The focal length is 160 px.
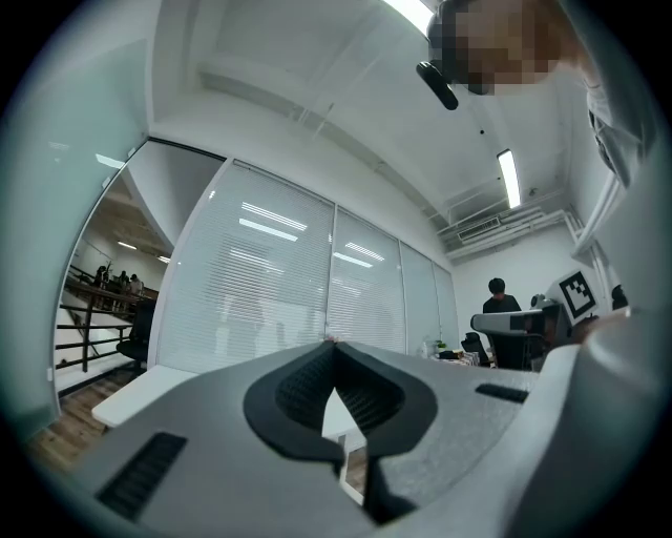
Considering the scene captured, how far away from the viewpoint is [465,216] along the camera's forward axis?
3023mm

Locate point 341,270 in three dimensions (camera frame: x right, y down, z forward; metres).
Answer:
(0.053, 0.034, 1.439)

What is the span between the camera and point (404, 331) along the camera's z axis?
1.737 metres

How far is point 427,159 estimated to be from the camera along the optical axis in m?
2.050

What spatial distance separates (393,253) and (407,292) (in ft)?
1.834

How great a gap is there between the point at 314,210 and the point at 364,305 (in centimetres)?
103.7

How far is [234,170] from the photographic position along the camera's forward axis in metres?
1.091

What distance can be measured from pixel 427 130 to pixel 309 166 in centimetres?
179.6

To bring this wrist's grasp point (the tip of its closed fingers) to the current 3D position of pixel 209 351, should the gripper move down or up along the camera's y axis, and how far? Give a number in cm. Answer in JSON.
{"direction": "down", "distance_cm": 43.7}

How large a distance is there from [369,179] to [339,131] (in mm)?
849

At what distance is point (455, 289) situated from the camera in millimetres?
3377

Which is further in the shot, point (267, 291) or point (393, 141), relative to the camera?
point (393, 141)

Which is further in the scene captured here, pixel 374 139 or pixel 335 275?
pixel 374 139

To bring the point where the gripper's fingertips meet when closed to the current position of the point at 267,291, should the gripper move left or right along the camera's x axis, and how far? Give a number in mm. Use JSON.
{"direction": "left", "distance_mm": 477}

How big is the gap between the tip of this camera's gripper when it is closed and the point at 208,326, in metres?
1.029

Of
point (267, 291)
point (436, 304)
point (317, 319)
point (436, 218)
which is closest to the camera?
point (267, 291)

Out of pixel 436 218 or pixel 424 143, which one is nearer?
pixel 424 143

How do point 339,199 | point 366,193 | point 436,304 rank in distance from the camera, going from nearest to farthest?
1. point 339,199
2. point 366,193
3. point 436,304

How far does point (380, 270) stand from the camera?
5.819 ft

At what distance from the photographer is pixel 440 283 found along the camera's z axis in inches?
111.48

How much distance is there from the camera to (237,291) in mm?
912

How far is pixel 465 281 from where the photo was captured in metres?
3.245

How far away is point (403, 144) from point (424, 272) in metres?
2.062

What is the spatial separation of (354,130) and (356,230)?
1.414 m

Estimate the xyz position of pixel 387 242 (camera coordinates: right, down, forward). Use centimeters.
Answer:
(69.5, -32.9, 204.1)

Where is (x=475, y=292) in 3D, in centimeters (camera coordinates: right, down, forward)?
(325.3, 60.5, 297.9)

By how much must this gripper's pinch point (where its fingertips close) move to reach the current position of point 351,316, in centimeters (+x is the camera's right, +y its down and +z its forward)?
(12.7, 38.7, 124.2)
